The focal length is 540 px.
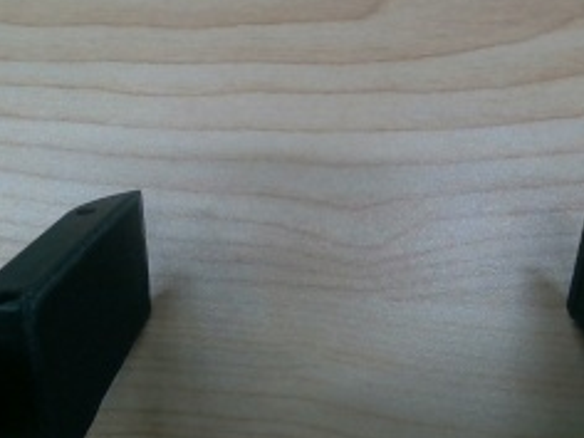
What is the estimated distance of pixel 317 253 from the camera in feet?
0.398

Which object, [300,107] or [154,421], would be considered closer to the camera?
[154,421]

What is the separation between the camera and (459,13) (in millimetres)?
146

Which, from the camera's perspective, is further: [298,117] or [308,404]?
[298,117]

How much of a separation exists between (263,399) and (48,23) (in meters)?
0.114

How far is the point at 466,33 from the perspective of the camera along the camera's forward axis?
0.144 meters

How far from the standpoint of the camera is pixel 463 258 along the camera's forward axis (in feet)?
0.394

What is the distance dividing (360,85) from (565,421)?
0.295 ft

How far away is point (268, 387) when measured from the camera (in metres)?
0.110

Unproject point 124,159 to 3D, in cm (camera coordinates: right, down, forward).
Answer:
(-4.0, -1.4, 13.1)

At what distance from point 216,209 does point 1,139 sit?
57mm

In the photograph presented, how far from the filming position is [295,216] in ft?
0.410

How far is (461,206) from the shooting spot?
125 mm

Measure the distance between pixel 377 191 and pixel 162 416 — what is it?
6.8cm

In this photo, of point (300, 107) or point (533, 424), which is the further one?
point (300, 107)

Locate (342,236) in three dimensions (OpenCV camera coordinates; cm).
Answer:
(1.2, 0.4, 12.3)

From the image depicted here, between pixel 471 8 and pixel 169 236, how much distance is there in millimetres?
103

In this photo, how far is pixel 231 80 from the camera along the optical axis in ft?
0.458

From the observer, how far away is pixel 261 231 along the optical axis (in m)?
0.124

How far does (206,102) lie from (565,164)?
91 mm

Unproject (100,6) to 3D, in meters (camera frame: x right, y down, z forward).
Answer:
(-0.053, -0.059, 0.148)
